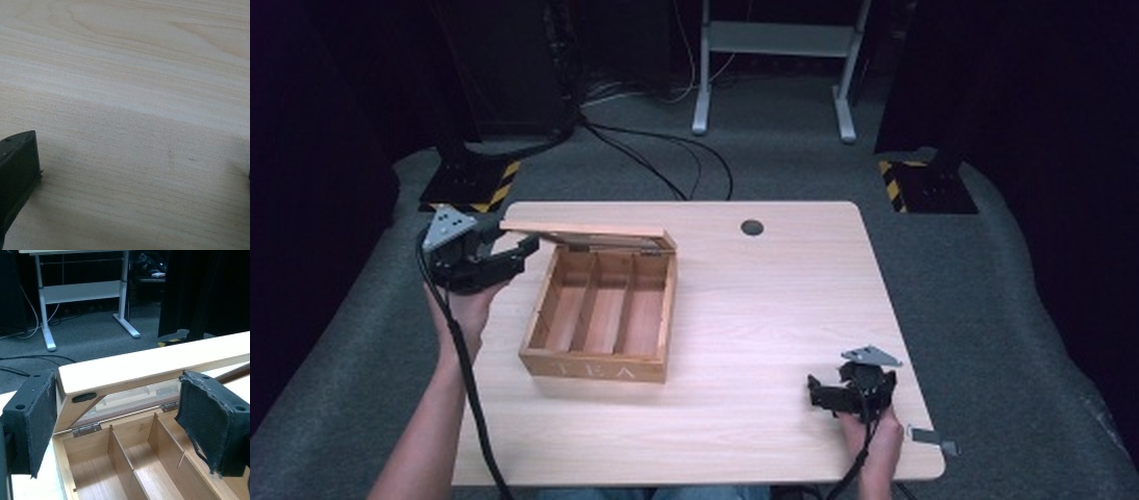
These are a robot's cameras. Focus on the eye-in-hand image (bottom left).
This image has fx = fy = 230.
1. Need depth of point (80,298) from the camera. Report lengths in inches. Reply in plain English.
The depth of point (80,298) is 83.5 inches.
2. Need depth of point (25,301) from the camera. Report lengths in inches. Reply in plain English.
The depth of point (25,301) is 77.6 inches.
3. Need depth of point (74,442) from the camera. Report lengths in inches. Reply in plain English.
The depth of point (74,442) is 11.7 inches.
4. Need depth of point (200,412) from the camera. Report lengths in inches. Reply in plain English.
The depth of point (200,412) is 3.5 inches.
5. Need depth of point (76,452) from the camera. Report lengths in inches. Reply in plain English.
The depth of point (76,452) is 12.4 inches.
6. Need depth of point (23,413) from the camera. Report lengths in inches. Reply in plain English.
The depth of point (23,413) is 2.6 inches.
